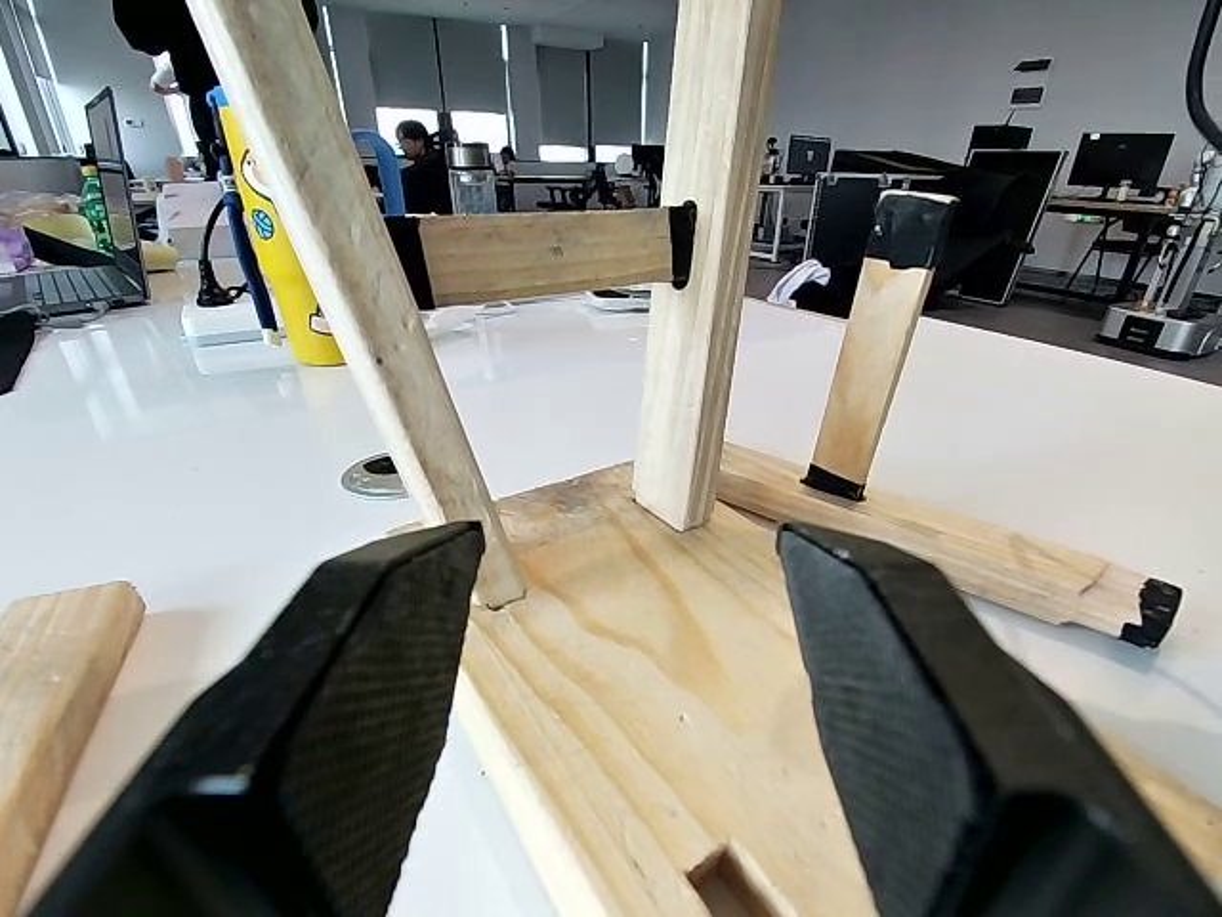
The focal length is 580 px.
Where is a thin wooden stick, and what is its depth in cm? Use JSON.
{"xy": [260, 46], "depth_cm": 11.9}
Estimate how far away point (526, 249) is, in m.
0.18
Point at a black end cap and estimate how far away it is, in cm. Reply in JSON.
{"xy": [1159, 600], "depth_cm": 21.3}
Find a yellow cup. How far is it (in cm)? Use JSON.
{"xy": [312, 342], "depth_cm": 51.3}
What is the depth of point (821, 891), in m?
0.12
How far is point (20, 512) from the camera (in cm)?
29.2
